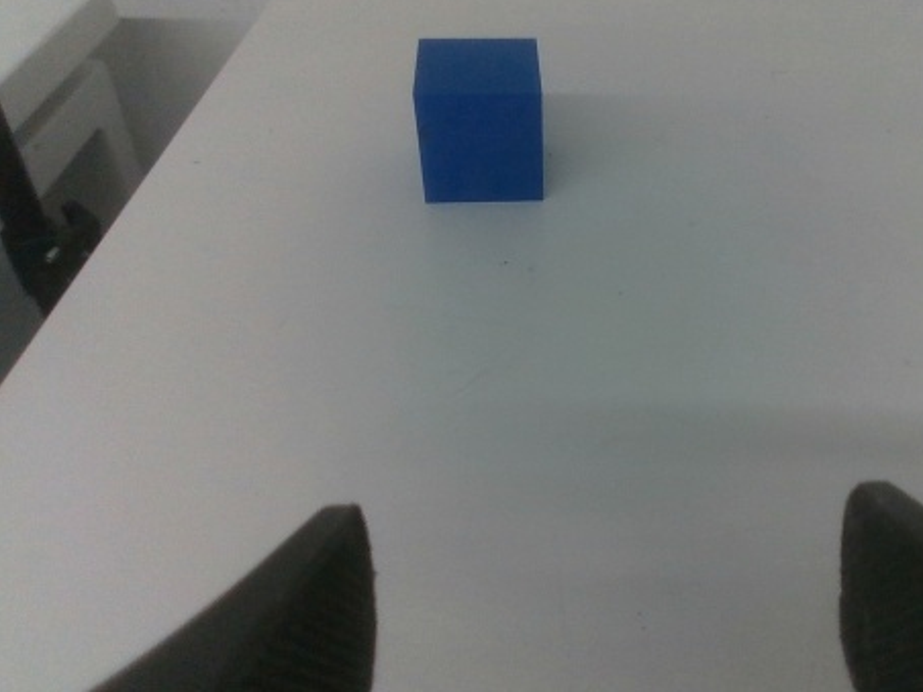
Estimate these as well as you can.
the dark pole at (x=47, y=250) horizontal offset from tool tip	26.7 centimetres to the left.
fingertip move to the blue cube at (x=474, y=72)	4.8 centimetres to the left; 2.7 centimetres up; 28.8 centimetres forward.
the dark pole at (x=47, y=250) forward distance from tips along the gripper's axis	34.2 centimetres.
